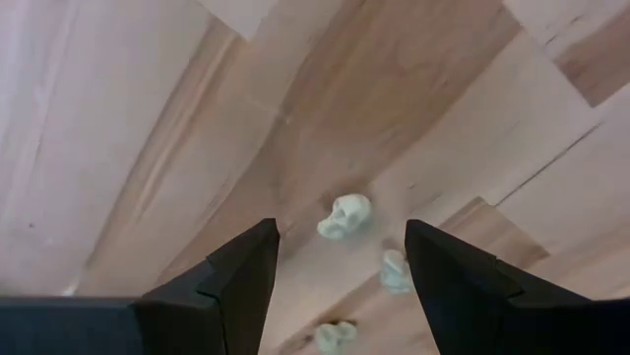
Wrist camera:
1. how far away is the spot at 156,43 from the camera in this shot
9.1 cm
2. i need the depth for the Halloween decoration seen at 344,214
11.9 cm
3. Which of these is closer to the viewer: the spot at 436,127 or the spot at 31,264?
the spot at 436,127
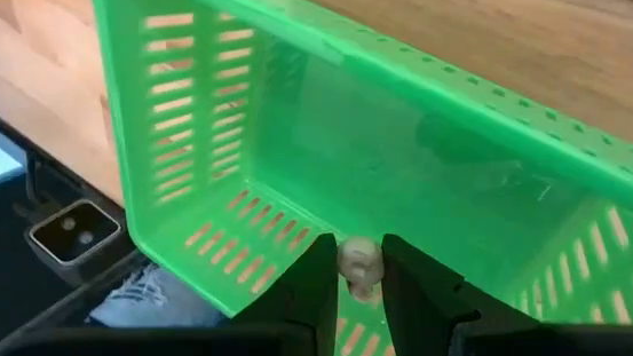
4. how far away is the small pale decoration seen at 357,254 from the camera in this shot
10.1 cm
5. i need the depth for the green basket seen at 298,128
15.2 cm
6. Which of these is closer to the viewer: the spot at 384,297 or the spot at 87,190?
the spot at 384,297
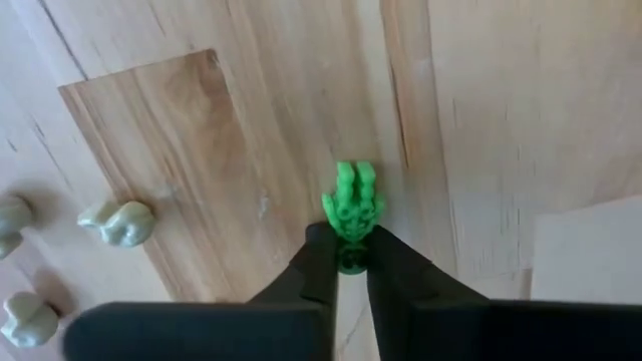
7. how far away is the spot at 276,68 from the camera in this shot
8.8 cm
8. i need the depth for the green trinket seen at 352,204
10.0 cm
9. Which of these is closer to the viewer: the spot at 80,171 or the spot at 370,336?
the spot at 80,171
